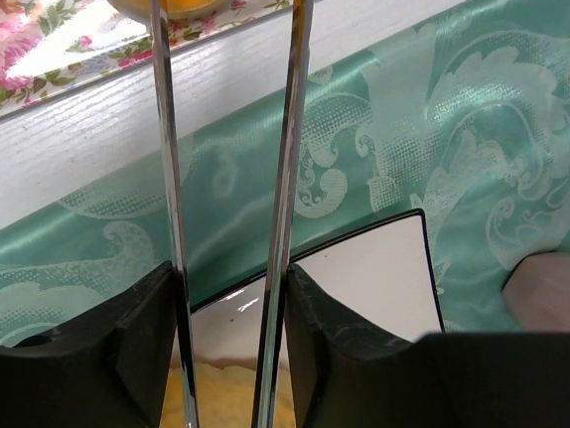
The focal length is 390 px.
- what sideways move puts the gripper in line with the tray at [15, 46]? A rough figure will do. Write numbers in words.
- eleven centimetres left
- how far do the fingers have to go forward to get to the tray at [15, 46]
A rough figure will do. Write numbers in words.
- ten centimetres
